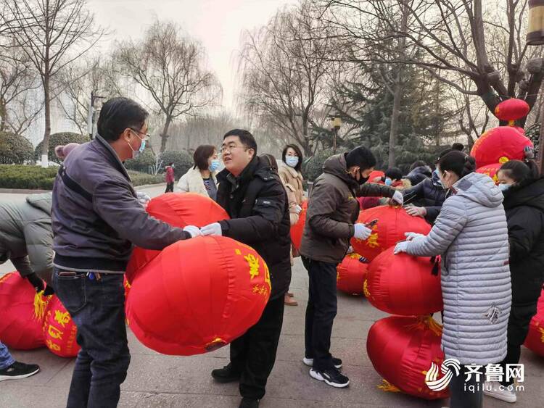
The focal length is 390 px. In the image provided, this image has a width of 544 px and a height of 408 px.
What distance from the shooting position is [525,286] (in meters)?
2.85

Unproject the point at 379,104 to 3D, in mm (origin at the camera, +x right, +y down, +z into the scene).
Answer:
(5459, -5037, 19578)

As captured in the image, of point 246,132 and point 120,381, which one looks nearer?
point 120,381

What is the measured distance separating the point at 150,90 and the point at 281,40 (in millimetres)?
15527

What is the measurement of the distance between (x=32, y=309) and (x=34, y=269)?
2.35 feet

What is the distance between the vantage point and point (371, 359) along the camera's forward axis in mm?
2961

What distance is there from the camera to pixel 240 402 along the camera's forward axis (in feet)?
8.96

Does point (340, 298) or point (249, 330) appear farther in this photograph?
point (340, 298)

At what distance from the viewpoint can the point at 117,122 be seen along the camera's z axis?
6.55ft

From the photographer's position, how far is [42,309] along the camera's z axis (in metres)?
3.33

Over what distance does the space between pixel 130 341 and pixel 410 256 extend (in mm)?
2730

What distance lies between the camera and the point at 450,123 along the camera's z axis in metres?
19.6

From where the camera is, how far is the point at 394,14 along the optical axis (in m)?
8.62

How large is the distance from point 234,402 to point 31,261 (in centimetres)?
181

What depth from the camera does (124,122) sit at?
2.01 metres

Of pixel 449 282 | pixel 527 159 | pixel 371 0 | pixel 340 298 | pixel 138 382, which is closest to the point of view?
pixel 449 282

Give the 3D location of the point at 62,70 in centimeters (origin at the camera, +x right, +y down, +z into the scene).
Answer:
(-1607, -1025, 2966)

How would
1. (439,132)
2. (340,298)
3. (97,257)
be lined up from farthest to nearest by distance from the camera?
(439,132)
(340,298)
(97,257)

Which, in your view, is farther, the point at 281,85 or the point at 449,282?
the point at 281,85

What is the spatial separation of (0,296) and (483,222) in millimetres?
3783

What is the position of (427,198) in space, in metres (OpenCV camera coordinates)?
(1.78, -0.07, 4.43)

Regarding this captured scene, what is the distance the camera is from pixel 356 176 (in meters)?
3.02

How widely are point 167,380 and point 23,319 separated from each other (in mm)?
1361
